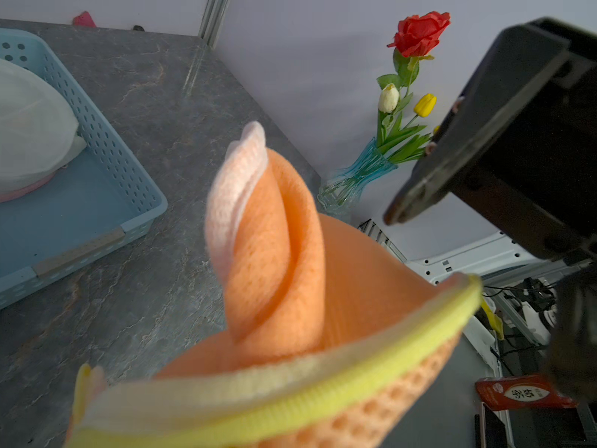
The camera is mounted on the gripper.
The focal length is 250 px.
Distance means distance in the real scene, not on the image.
A straight line from the point at x=463, y=424 to the point at x=465, y=409 would be 3.6 cm long.
Checking the point at x=40, y=285 against the point at x=478, y=411, the farther from the camera turns out to be the point at x=478, y=411.
The point at x=463, y=424 appears at a camera distance of 59.3 cm.
The point at x=465, y=409 lies at roughly 62.1 cm from the camera.
The z-distance from the camera to the point at x=334, y=173 is 67.7 cm.
distance from the point at x=478, y=411 to the point at x=337, y=119 is roughly 76.0 cm
